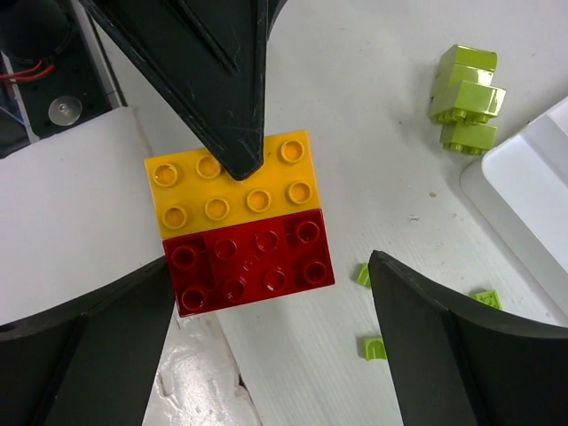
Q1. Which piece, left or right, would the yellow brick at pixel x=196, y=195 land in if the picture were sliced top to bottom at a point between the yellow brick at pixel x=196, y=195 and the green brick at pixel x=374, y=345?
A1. left

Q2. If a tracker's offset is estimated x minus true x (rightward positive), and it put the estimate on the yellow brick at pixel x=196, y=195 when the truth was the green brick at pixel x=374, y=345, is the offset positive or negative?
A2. negative

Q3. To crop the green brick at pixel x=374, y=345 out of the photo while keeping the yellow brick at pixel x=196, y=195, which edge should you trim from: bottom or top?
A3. bottom

